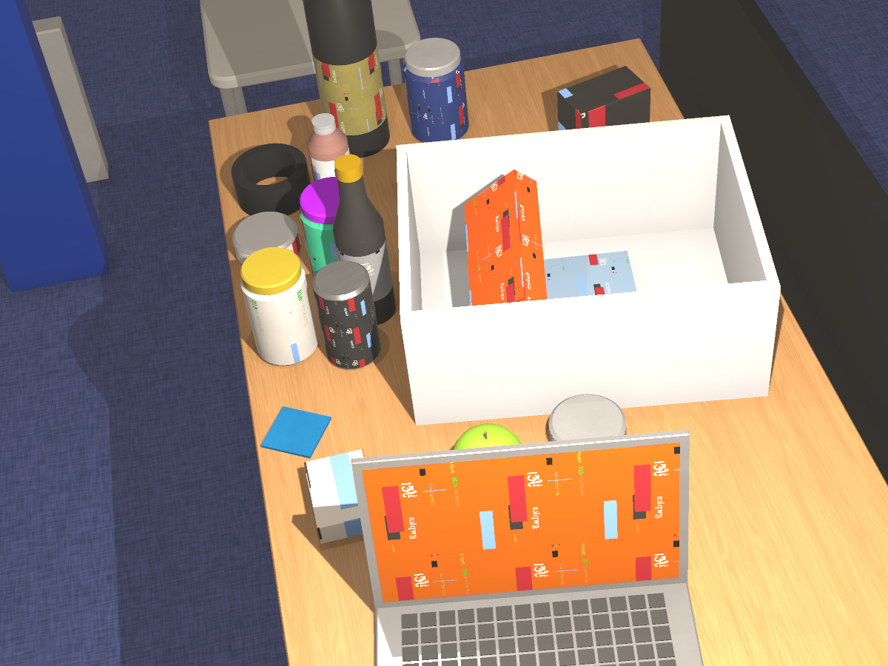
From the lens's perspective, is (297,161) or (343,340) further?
(297,161)

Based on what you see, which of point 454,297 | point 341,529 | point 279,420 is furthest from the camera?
point 454,297

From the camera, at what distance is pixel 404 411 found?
1625 millimetres

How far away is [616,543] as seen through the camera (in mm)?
1383

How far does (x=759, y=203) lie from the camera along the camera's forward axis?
6.008 feet

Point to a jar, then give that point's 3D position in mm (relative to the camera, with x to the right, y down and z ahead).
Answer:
(436, 90), at (-10, -326, 1896)

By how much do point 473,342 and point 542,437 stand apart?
0.147m

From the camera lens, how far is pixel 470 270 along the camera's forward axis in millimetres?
1606

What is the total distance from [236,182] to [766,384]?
2.444ft

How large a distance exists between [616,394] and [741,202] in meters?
0.258

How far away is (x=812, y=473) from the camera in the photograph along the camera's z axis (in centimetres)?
151.4

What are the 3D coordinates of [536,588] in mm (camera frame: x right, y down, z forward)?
(93, 256, 1415)

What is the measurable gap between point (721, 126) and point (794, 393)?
1.086 feet

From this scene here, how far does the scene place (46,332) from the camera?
3.034 m

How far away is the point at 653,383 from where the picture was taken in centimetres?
157.4

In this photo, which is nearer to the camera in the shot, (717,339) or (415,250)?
(717,339)

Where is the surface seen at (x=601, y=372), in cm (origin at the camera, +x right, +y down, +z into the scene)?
(17.4, 4.4, 155.8)

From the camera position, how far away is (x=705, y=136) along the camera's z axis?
1.693 meters
